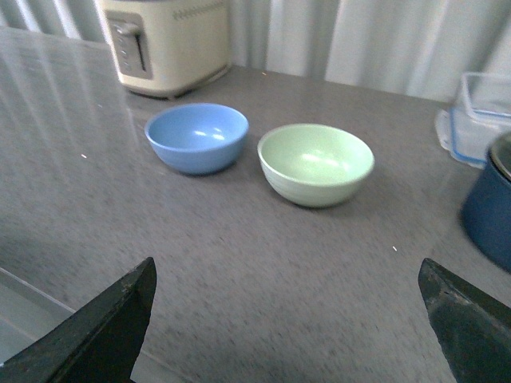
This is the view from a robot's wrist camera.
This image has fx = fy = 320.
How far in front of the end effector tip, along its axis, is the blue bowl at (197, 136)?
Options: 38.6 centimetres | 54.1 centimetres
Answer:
38.6 centimetres
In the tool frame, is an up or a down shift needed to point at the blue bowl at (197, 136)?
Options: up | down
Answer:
down
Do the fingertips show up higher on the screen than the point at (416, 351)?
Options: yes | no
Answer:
yes
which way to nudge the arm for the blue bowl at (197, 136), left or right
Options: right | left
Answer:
left
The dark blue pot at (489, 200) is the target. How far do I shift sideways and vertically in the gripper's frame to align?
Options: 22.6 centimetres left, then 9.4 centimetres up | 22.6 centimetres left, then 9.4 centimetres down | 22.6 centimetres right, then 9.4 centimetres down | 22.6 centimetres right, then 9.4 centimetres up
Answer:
22.6 centimetres right, then 9.4 centimetres down
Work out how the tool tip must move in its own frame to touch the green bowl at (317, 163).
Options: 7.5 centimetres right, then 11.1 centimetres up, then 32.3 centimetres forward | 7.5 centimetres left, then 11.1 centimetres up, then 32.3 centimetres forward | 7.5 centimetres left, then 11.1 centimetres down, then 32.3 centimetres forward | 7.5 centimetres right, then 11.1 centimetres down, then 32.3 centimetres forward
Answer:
7.5 centimetres right, then 11.1 centimetres down, then 32.3 centimetres forward
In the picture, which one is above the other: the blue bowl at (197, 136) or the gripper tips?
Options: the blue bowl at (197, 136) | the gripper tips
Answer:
the blue bowl at (197, 136)
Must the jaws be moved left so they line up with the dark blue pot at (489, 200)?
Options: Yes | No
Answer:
No
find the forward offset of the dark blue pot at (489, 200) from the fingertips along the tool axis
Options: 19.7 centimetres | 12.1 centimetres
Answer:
19.7 centimetres
